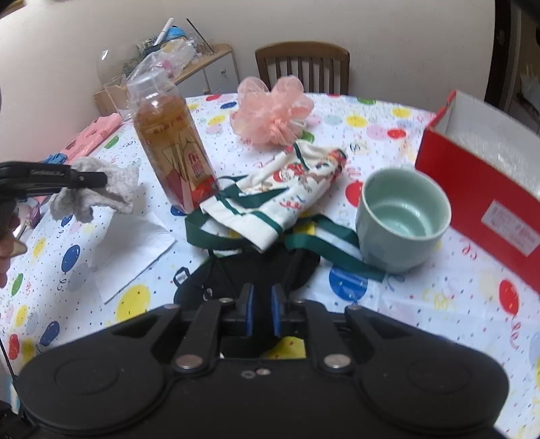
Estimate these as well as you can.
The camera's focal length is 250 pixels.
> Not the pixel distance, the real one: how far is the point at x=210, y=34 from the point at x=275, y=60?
14.6 inches
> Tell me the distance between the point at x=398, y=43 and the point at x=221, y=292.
46.8 inches
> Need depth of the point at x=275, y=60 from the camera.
39.4 inches
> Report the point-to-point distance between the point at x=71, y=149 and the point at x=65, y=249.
19.9 inches
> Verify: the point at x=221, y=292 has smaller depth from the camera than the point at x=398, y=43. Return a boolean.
true
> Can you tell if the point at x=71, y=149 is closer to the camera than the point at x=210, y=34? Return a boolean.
true
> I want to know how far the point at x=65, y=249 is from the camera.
13.0 inches
